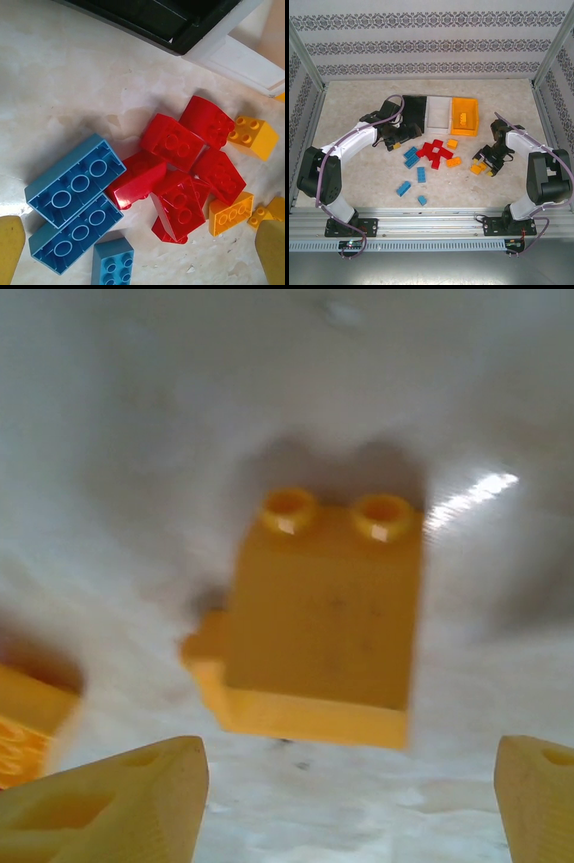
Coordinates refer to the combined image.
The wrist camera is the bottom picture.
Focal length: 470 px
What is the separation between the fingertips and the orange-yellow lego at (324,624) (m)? 0.034
